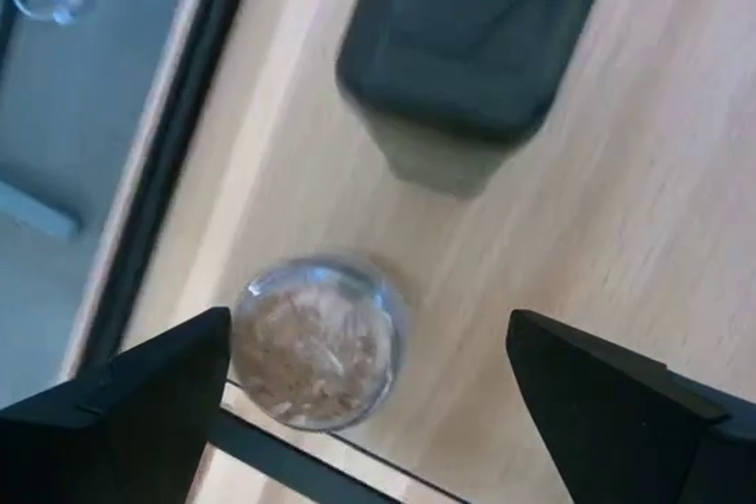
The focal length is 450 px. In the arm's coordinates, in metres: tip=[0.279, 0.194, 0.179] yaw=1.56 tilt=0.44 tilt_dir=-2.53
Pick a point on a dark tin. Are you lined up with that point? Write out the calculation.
Dark tin: at (462, 70)
Going straight down, the gripper lands at: (367, 335)
Gap right in the image ≈ 0.022 m
Gap up in the image ≈ 0.044 m
Image right, in the arm's axes = (cos(yaw), sin(yaw)) = (cos(1.56), sin(1.56)) = (0.011, 1.000)
Image up, in the arm's axes = (-sin(yaw), cos(yaw)) = (-1.000, 0.011)
Move = gap right · image right + gap up · image up = 0.022 · (0.011, 1.000) + 0.044 · (-1.000, 0.011) = (-0.044, 0.022) m
Target = tip + move = (0.279, 0.194) + (-0.044, 0.022) = (0.235, 0.216) m
Distance to move = √((-0.044)² + 0.022²) = 0.049 m
Lined up (within 0.02 m)? 0.049 ≥ 0.02, so no
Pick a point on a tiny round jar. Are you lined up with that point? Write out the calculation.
Tiny round jar: at (321, 340)
Going straight down, the gripper lands at: (367, 335)
Gap right in the image ≈ -0.008 m
Gap up in the image ≈ 0.001 m
Image right, in the arm's axes = (cos(yaw), sin(yaw)) = (cos(1.56), sin(1.56)) = (0.011, 1.000)
Image up, in the arm's axes = (-sin(yaw), cos(yaw)) = (-1.000, 0.011)
Move = gap right · image right + gap up · image up = -0.008 · (0.011, 1.000) + 0.001 · (-1.000, 0.011) = (-0.001, -0.008) m
Target = tip + move = (0.279, 0.194) + (-0.001, -0.008) = (0.278, 0.186) m
Distance to move = √((-0.001)² + (-0.008)²) = 0.008 m
Lined up (within 0.02 m)? 0.008 < 0.02, so yes
